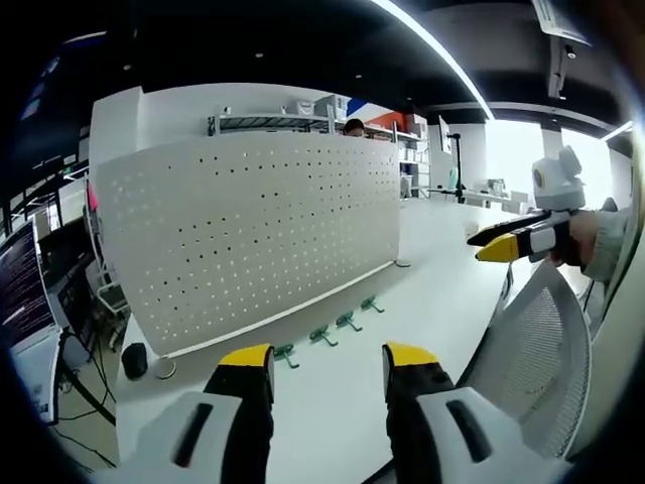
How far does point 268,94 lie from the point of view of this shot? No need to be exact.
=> Point 268,94 sits 243 cm from the camera.
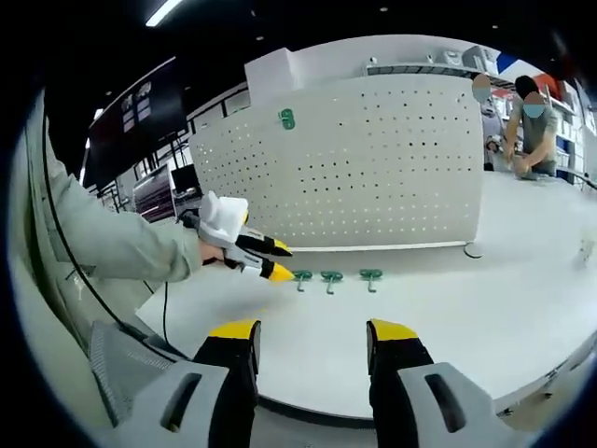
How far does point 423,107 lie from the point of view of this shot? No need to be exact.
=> Point 423,107 sits 27 cm from the camera.
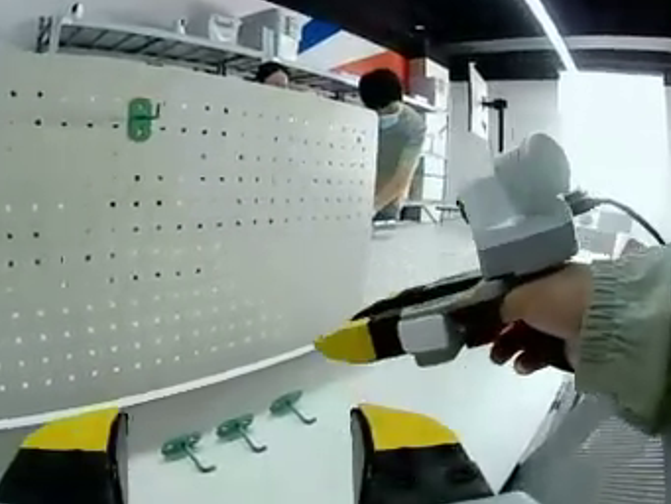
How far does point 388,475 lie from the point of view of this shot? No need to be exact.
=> Point 388,475 sits 9 cm from the camera.
